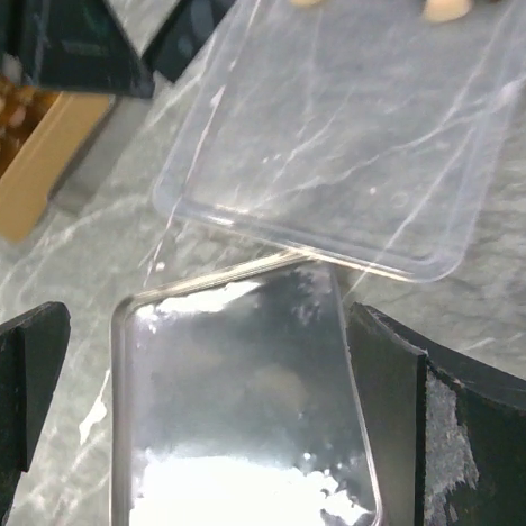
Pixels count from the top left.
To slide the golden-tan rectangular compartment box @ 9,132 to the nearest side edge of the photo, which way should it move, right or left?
left
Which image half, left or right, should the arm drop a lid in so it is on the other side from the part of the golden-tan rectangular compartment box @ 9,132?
right
